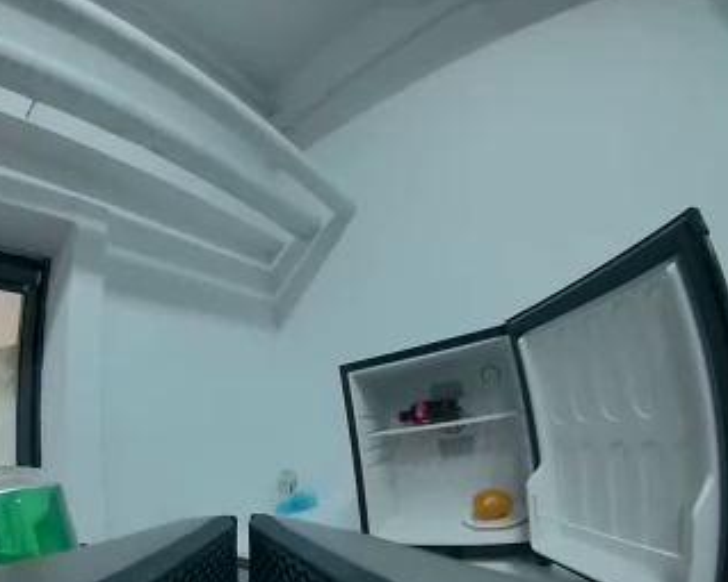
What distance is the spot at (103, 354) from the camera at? 0.799 meters.
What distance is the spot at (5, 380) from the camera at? 0.640 meters.
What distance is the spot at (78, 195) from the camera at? 0.832 meters.
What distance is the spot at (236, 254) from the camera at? 1.565 meters.
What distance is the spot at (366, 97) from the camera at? 1.762 meters.
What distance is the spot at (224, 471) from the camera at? 1.058 meters.
